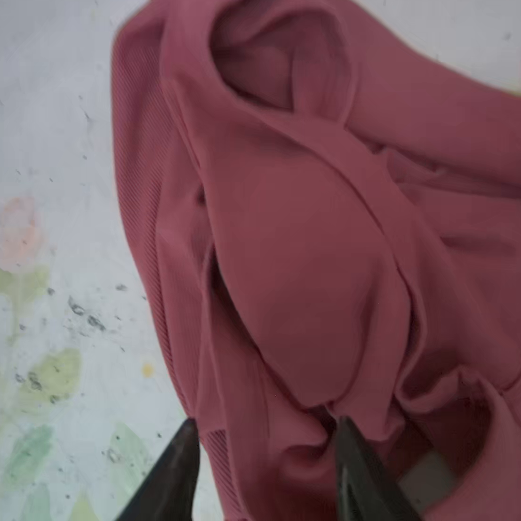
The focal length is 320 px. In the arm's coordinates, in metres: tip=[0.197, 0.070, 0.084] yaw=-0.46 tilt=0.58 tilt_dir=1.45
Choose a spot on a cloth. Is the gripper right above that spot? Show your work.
Cloth: at (396, 241)
Going straight down, the gripper lands at: (285, 384)
Offset right in the image ≈ 0.048 m
Offset up in the image ≈ 0.058 m
Image right, in the arm's axes = (cos(yaw), sin(yaw)) = (cos(-0.46), sin(-0.46)) = (0.896, -0.444)
Image up, in the arm's axes = (-sin(yaw), cos(yaw)) = (0.444, 0.896)
Move = offset right × image right + offset up × image up = 0.048 × (0.896, -0.444) + 0.058 × (0.444, 0.896) = (0.069, 0.031) m
Target = tip + move = (0.197, 0.070) + (0.069, 0.031) = (0.266, 0.101) m
Distance to move = √(0.069² + 0.031²) = 0.076 m
Lined up (within 0.02 m)? 0.076 ≥ 0.02, so no
